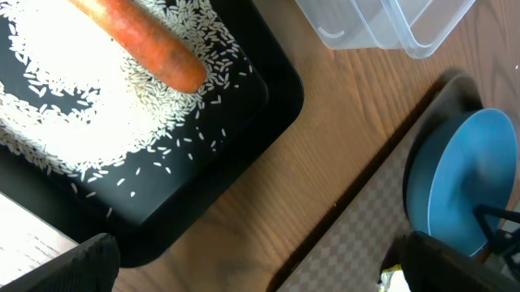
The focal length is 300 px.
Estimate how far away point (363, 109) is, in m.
0.327
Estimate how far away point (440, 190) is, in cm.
41.2
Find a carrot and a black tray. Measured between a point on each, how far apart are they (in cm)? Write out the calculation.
Carrot: at (151, 43), depth ≈ 18.8 cm
Black tray: at (149, 221), depth ≈ 23.2 cm
Offset across the image ≈ 12.4 cm
Depth offset = 23.2 − 18.8 = 4.4 cm
Distance = √(offset across the image² + depth offset²) = √(12.4² + 4.4²) = 13.2 cm
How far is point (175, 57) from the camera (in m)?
0.195
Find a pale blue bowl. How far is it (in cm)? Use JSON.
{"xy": [465, 164], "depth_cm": 42.5}
